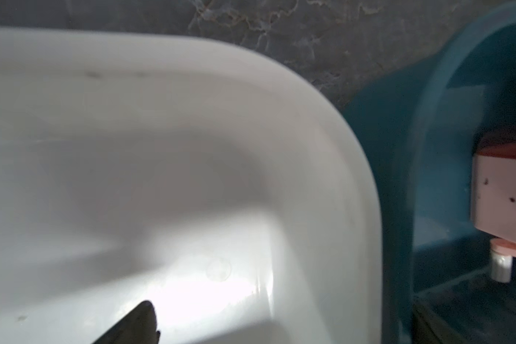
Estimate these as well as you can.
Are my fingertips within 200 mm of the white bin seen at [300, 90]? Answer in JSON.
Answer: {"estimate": true}
